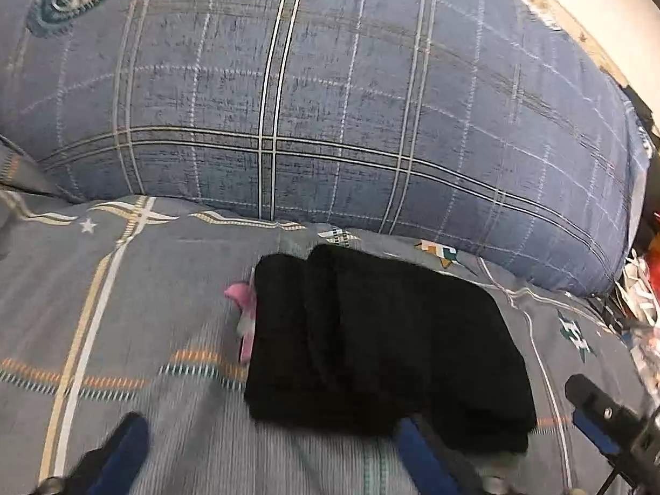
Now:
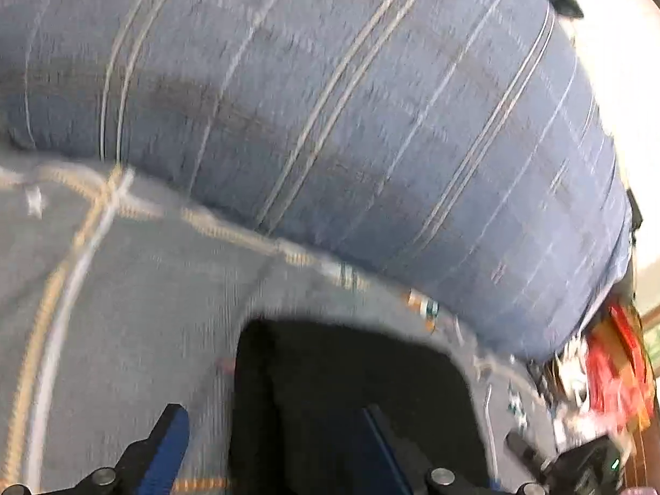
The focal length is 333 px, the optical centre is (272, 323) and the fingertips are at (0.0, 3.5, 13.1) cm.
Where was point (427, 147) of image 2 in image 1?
[365, 104]
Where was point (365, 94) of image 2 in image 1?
[293, 85]
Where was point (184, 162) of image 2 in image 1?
[187, 179]
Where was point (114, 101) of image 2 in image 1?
[125, 150]
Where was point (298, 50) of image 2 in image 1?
[231, 76]
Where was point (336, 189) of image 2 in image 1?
[303, 162]
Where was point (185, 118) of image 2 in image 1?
[175, 147]
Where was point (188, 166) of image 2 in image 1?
[191, 181]
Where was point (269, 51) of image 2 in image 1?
[212, 84]
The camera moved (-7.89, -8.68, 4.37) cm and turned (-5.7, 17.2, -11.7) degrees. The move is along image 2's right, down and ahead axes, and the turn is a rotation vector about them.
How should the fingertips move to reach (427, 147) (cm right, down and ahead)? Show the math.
In image 1: (365, 104)
Lens distortion: noticeable, but triangulation still works here
Corrected for the turn = (365, 104) rotated by (5.7, -17.2, 11.7) degrees = (312, 82)
Parallax in x = 312 - 427 = -115 px
Pixels from centre = 312 - 272 = 40 px
Depth = (focal length * move right - pixels from centre * move ahead) / parallax = (333 * (-7.89) - 40 * 4.37) / (-115) = (-2627.37 - 174.8) / (-115) = -2802.17 / (-115) = 24.4 cm
Right of the camera ≈ 13.9 cm
Down from the camera ≈ -15.9 cm
From the fingertips = (right, down, depth) - fingertips = (13.9, -15.9, 24.4) - (0.0, 3.5, 13.1) = (13.9, -19.4, 11.3) cm
Between the fingers? no
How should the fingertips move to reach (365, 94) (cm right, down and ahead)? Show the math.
In image 1: (293, 85)
Lens distortion: noticeable, but triangulation still works here
Corrected for the turn = (293, 85) rotated by (5.7, -17.2, 11.7) degrees = (246, 30)
Parallax in x = 246 - 365 = -119 px
Pixels from centre = 246 - 272 = -26 px
Depth = (focal length * move right - pixels from centre * move ahead) / parallax = (333 * (-7.89) - (-26) * 4.37) / (-119) = (-2627.37 - (-113.62)) / (-119) = -2513.75 / (-119) = 21.1 cm
Right of the camera ≈ 7.5 cm
Down from the camera ≈ -18.2 cm
From the fingertips = (right, down, depth) - fingertips = (7.5, -18.2, 21.1) - (0.0, 3.5, 13.1) = (7.5, -21.7, 8.0) cm
Between the fingers? no
